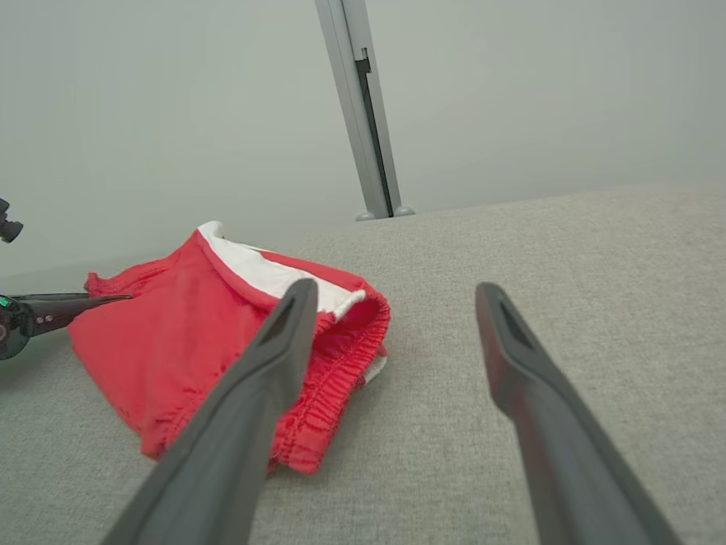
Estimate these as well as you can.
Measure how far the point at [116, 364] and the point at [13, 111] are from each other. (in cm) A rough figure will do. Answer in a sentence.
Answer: It's about 74 centimetres.
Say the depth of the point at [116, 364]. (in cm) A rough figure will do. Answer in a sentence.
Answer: I'd estimate 25 centimetres.
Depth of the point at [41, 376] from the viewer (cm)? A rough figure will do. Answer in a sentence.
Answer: The point at [41, 376] sits about 30 centimetres away.
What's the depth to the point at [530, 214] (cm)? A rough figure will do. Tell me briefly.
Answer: Depth: 35 centimetres.
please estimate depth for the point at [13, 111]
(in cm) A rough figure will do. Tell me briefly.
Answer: Estimated at 73 centimetres.
